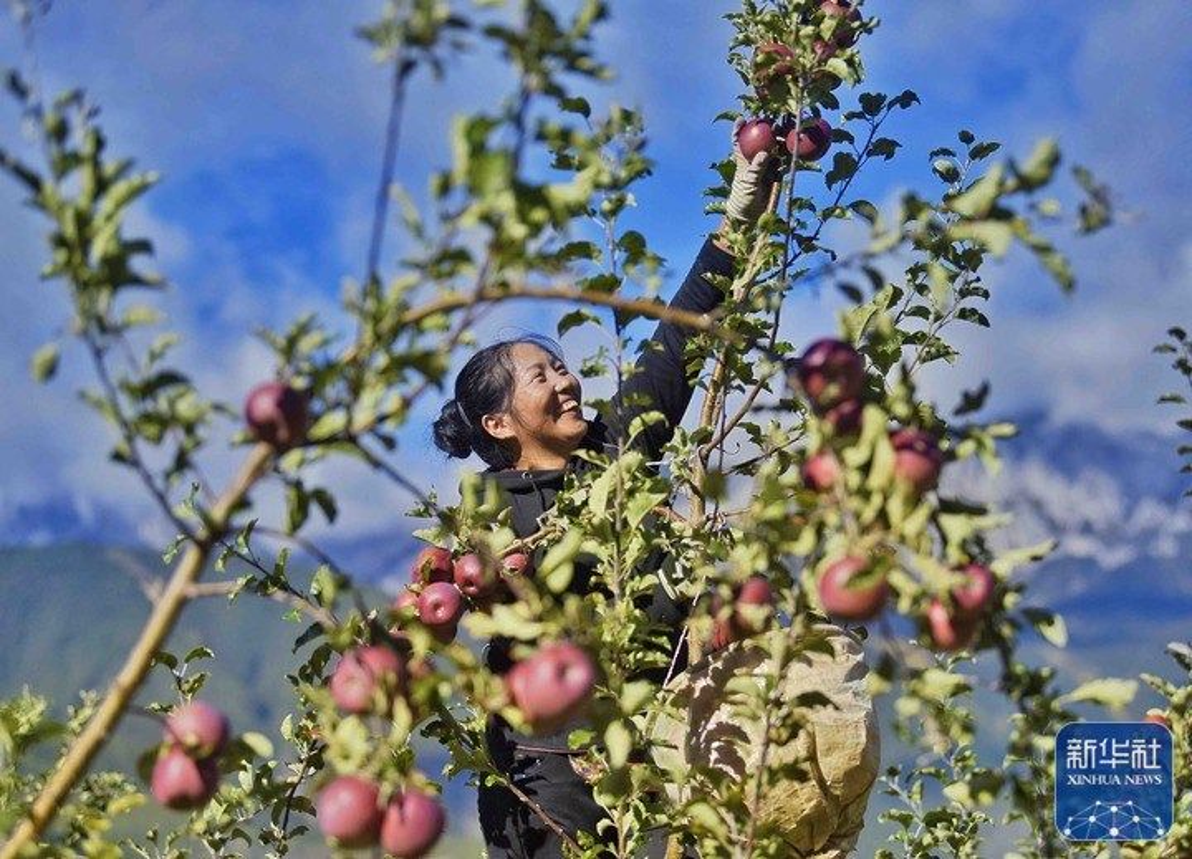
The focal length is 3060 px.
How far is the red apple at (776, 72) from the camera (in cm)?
541.7
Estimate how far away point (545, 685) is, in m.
3.341
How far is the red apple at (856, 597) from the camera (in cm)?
329.1
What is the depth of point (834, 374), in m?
3.420
